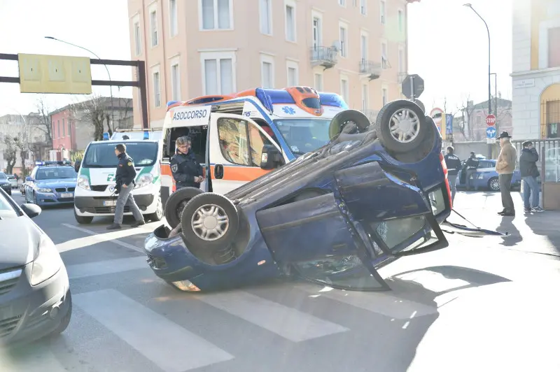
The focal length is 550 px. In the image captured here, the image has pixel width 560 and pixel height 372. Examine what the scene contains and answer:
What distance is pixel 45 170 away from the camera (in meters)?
18.6

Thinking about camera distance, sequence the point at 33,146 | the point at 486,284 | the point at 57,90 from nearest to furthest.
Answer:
the point at 486,284, the point at 57,90, the point at 33,146

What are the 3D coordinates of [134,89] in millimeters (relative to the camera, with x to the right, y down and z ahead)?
(-9439, -6270, 35719)

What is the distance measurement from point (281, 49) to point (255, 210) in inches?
1029

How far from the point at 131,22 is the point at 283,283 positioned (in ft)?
105

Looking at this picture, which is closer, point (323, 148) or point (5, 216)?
point (5, 216)

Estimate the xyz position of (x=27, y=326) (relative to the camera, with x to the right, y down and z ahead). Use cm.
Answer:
(-174, 97, 381)

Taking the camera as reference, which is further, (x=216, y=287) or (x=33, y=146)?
(x=33, y=146)

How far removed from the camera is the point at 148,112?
33406mm

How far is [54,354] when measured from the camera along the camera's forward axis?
407cm

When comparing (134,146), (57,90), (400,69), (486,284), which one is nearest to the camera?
(486,284)

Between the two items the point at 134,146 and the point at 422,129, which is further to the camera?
the point at 134,146

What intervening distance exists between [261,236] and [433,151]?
1.99 meters

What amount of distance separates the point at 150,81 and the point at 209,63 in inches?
215

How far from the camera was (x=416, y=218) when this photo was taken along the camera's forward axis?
5.56m

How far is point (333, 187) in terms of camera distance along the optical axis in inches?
212

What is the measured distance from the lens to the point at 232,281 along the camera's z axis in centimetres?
551

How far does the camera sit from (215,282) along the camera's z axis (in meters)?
5.50

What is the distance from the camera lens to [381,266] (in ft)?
18.4

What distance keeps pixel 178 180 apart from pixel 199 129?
2606 mm

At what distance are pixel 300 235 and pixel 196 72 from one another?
24589mm

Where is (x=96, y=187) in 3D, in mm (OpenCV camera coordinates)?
(-4011, 23, 12055)

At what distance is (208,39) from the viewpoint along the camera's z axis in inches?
1118
